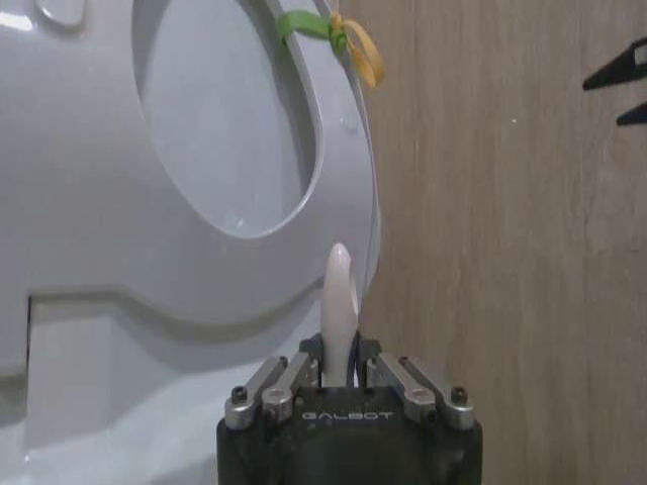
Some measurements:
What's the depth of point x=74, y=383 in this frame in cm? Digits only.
23.9
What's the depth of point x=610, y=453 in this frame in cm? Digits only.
47.3
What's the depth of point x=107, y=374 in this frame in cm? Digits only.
25.3
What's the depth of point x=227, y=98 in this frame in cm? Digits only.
40.9
